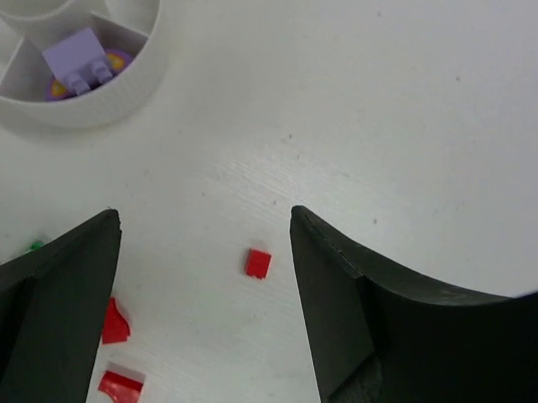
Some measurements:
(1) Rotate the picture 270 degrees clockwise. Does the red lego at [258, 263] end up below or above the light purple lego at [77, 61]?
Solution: Above
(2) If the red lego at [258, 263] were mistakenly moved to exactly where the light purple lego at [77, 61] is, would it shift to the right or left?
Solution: Left
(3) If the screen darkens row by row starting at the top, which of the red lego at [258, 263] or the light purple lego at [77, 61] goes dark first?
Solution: The light purple lego
